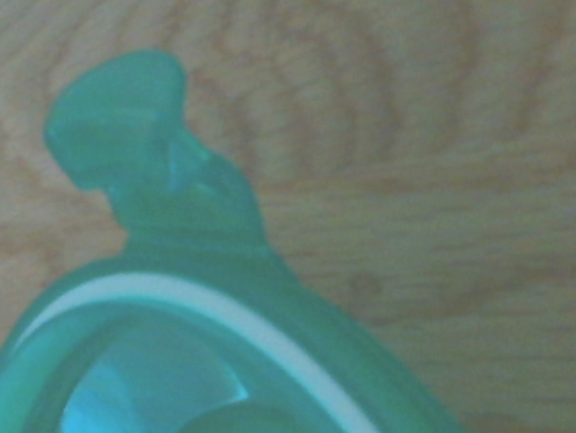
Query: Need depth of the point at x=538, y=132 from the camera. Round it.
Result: I'd estimate 17 cm.
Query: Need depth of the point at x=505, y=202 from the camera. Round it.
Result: I'd estimate 18 cm.
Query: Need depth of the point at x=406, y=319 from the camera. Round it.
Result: I'd estimate 19 cm.
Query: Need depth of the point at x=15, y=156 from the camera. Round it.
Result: I'd estimate 27 cm.
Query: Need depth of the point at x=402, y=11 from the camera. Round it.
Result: I'd estimate 19 cm.
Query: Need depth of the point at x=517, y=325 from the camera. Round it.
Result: I'd estimate 17 cm.
